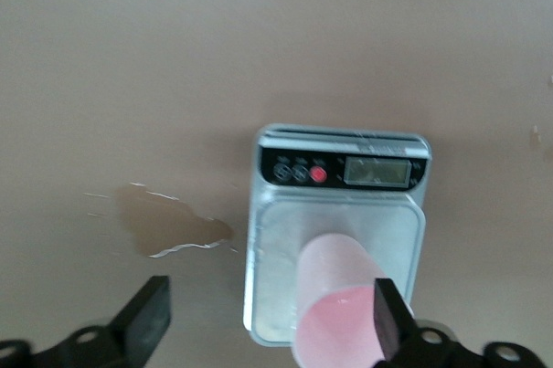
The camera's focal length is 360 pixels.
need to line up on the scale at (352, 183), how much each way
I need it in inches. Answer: right: 2.3 in and up: 1.0 in
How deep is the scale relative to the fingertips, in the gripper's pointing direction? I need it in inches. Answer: 5.3 in
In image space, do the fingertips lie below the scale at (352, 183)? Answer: yes
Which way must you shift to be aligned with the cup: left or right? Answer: right
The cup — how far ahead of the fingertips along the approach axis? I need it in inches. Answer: 1.9 in
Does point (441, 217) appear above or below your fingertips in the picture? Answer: above
